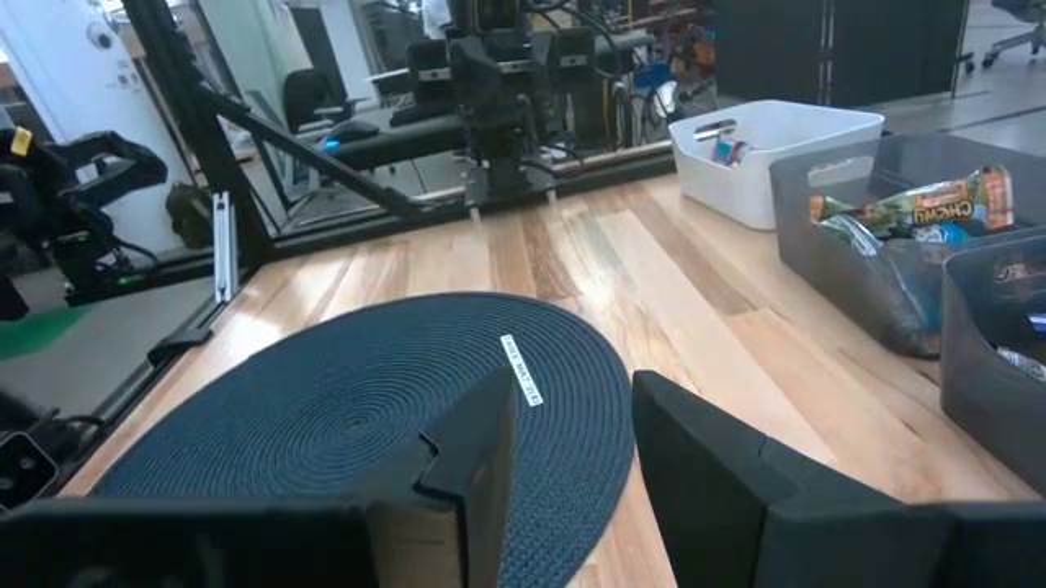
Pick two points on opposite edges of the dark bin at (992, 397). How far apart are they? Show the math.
Real size ≈ 10.1 cm
Opposite edges: (993, 245), (993, 454)
Size in pixels = 454 - 245 = 209 px
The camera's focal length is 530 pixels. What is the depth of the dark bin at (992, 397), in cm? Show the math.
Distance = focal length · real size / size in pixels = 530 · 10.1 / 209 = 25.6 cm
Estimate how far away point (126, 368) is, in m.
0.545
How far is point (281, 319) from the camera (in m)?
0.564
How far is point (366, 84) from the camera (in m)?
4.481
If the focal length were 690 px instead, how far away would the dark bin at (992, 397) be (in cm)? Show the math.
Distance = focal length · real size / size in pixels = 690 · 10.1 / 209 = 33.3 cm
